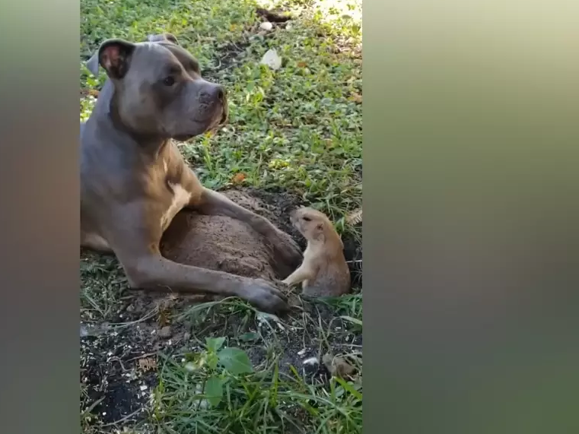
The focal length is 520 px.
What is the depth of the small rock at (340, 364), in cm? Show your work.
Endpoints: (322, 360), (355, 370)
Physical span ≈ 8.4 cm
Span in the image = √((355 - 322)² + (370 - 360)²) = 34 px
Depth = focal length × physical span / span in the image = 520 × 8.4 / 34 = 128.5 cm
